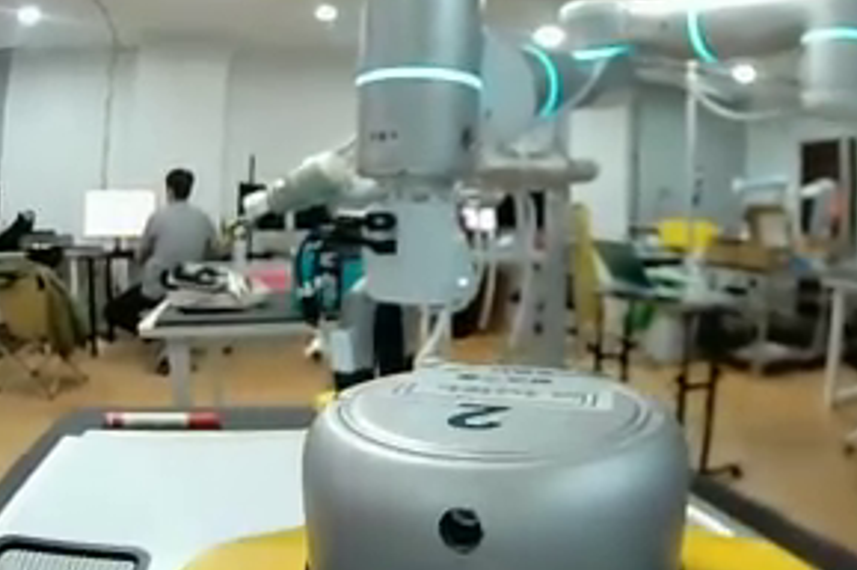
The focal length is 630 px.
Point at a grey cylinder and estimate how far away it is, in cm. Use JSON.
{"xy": [422, 31], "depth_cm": 44.4}
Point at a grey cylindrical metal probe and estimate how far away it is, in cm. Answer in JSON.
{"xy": [496, 509], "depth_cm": 6.3}
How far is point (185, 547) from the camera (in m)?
0.381
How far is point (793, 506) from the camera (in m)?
2.033
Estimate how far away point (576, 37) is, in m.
0.870
